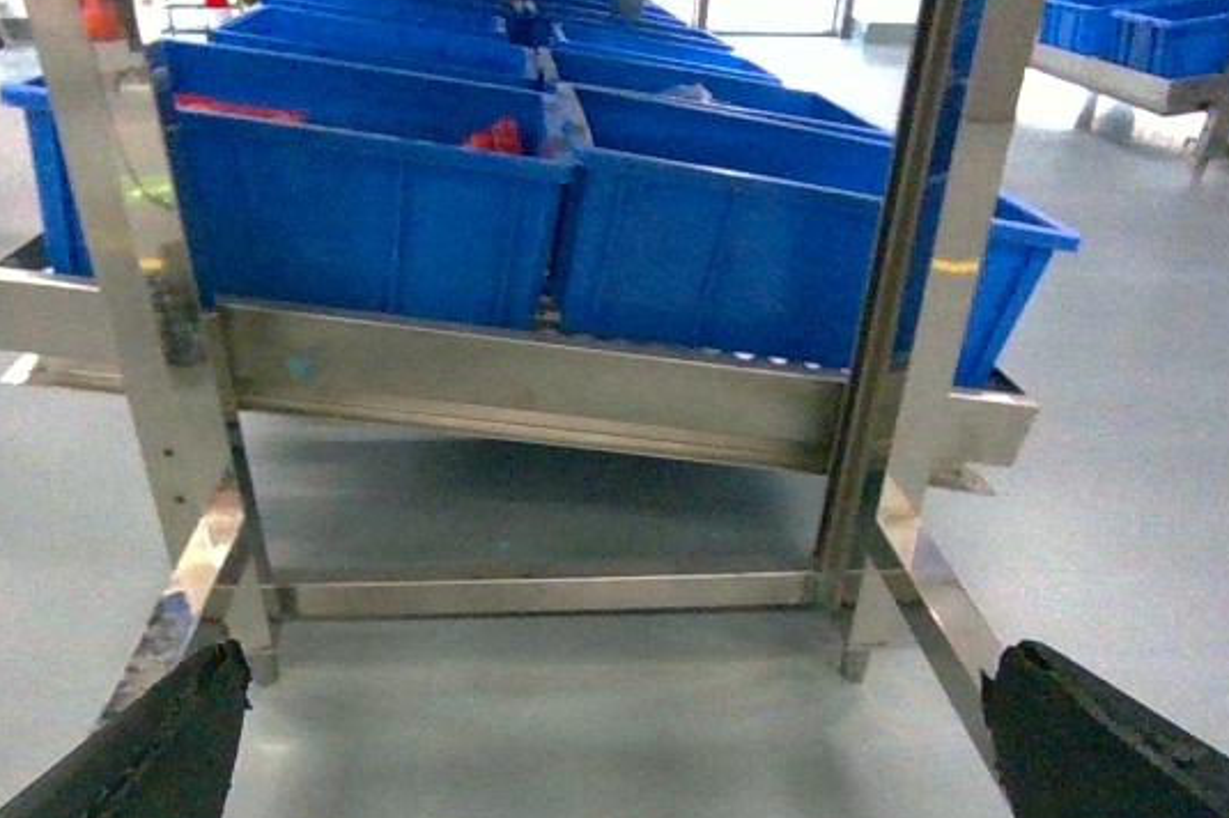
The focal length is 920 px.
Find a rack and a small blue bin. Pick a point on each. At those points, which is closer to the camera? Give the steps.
Rack: at (885, 428), depth ≈ 75.5 cm
Small blue bin: at (334, 37), depth ≈ 139.8 cm
Comparison: 75.5 < 139.8
Closer to the camera: rack
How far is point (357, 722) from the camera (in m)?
0.848
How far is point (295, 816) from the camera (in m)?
0.758
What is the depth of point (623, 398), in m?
0.864
